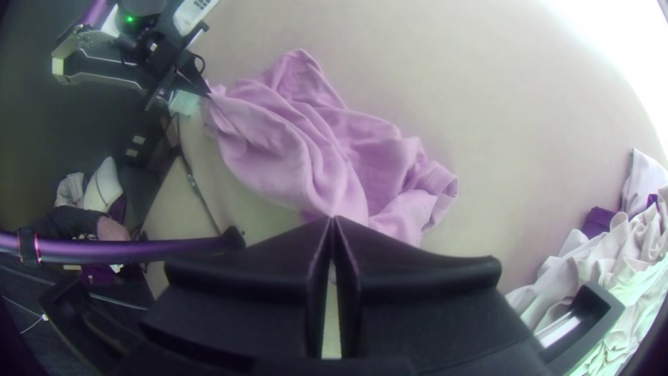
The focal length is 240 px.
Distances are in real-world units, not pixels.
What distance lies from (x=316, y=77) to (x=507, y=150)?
293mm

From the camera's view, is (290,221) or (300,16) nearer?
(290,221)

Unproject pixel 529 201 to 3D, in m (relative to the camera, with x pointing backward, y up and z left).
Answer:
(-0.224, -0.053, -0.245)

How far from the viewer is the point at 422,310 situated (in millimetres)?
35

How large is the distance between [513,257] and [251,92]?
1.445 feet

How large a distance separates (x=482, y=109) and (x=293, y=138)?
24.8 centimetres

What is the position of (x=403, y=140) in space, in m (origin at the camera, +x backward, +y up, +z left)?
(-0.264, 0.022, -0.078)

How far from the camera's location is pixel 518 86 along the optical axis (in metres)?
0.250

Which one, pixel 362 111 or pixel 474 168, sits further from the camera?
pixel 362 111

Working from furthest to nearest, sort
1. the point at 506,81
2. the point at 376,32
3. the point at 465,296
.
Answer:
the point at 376,32, the point at 506,81, the point at 465,296

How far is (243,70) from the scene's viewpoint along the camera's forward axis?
0.428 m

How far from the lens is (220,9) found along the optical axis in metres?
0.531

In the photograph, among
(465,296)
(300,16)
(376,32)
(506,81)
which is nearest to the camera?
(465,296)

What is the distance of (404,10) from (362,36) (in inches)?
3.51

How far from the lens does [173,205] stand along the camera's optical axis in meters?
0.444

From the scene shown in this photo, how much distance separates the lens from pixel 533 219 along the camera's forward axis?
0.218 metres

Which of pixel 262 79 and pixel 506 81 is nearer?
pixel 506 81

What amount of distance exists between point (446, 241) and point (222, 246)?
12.59 inches

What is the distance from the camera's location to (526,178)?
23.1 cm

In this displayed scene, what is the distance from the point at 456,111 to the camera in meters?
0.279

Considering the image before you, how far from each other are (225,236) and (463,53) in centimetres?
46.6

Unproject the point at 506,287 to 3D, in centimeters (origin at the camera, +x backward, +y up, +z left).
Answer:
(-21.3, -16.4, -22.0)

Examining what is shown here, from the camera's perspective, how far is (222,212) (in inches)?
15.10
